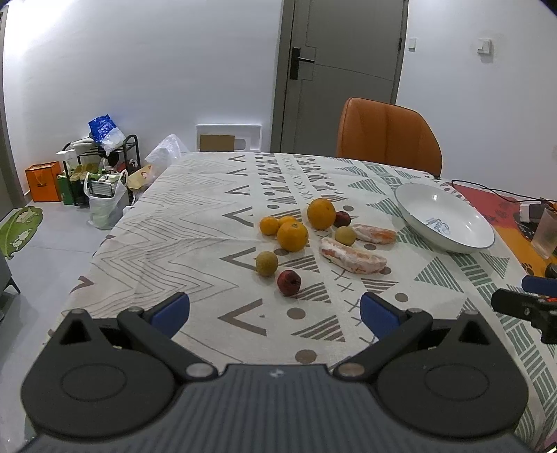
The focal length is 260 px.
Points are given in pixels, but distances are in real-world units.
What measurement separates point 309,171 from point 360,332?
376 mm

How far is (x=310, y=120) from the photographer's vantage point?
168.6 centimetres

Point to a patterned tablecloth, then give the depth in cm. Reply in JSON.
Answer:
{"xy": [195, 223], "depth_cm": 34.4}

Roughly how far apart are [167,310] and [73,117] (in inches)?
89.44

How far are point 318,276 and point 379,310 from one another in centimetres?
17.7

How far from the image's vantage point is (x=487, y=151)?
2.791 feet

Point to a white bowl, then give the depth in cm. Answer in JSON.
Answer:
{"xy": [444, 220], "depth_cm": 41.9}

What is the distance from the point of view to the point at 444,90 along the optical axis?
3.523 ft

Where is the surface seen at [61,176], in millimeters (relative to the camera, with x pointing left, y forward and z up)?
(1744, 1523, 453)

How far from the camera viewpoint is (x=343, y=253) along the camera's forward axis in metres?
0.297

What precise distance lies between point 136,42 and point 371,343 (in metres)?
2.037

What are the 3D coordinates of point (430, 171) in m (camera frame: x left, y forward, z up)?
(-0.601, 0.864, 0.239)

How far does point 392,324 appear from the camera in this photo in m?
0.098

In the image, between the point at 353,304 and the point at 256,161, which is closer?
the point at 353,304

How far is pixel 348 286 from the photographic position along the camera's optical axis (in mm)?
277

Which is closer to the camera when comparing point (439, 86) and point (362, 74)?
point (439, 86)

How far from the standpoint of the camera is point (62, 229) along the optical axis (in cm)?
143.1

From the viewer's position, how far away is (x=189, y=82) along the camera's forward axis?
4.817 feet

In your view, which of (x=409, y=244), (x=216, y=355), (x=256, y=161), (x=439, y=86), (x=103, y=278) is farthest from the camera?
(x=439, y=86)
